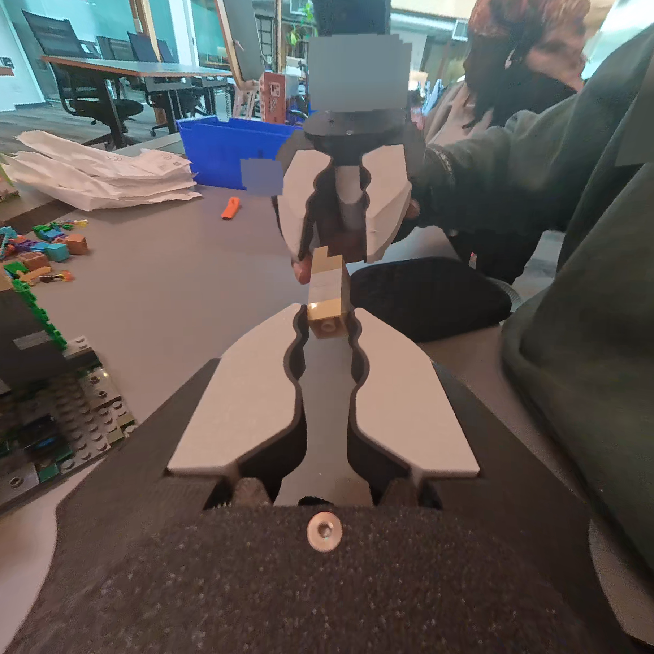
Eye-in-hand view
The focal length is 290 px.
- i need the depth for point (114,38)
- Approximately 424.3 cm
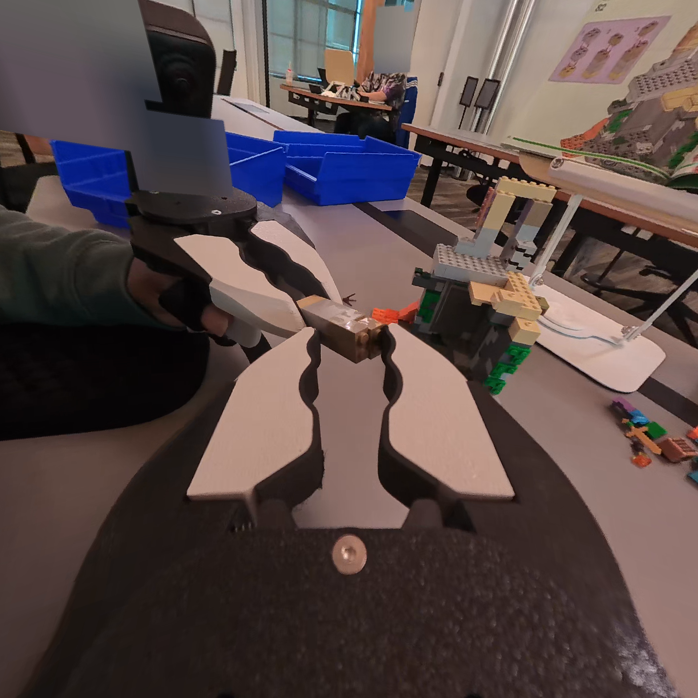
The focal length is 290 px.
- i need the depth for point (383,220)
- Approximately 62.2 cm
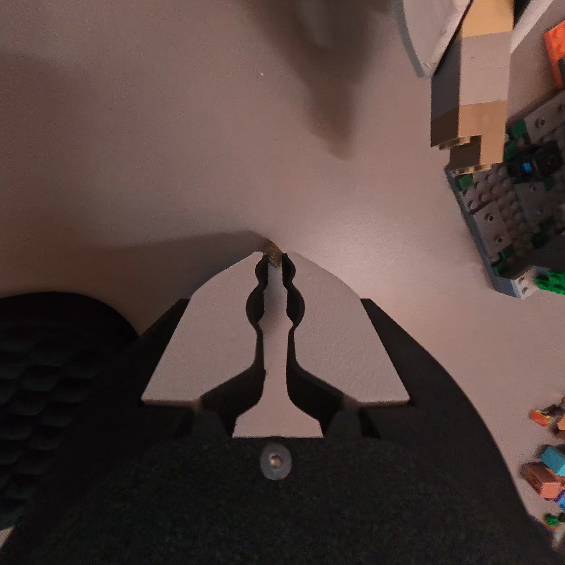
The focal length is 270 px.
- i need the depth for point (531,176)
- Approximately 15.5 cm
